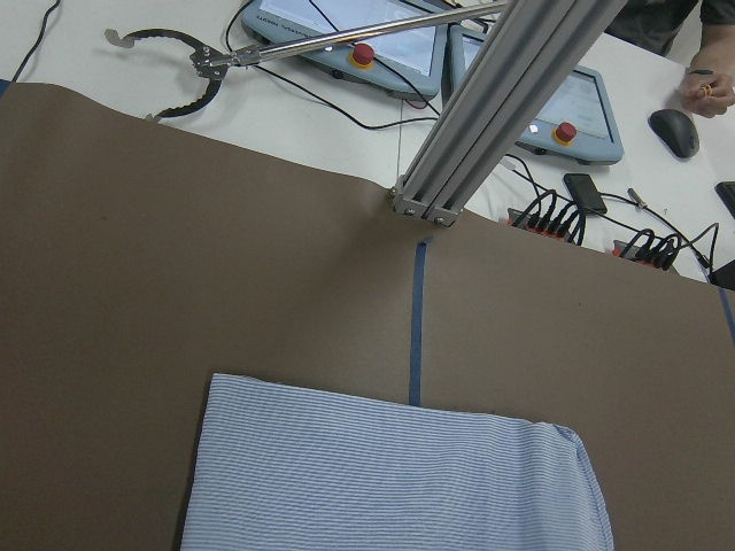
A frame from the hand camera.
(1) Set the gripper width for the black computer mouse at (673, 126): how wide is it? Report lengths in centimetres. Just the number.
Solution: 6
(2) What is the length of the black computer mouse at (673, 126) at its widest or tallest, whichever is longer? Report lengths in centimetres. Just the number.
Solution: 10
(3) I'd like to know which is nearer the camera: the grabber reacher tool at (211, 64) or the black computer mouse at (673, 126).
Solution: grabber reacher tool
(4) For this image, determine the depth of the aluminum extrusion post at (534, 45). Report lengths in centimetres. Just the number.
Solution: 38
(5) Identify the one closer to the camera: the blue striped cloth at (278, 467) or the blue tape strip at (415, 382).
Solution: blue striped cloth
